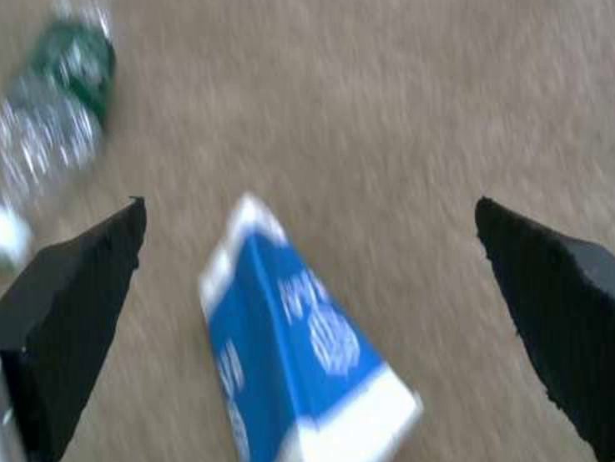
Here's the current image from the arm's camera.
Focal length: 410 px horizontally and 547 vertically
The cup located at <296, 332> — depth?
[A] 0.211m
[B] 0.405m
[A] 0.211m
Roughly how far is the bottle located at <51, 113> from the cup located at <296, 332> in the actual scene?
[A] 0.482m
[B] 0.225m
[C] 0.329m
[B] 0.225m
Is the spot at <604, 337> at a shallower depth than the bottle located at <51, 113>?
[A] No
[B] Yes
[B] Yes
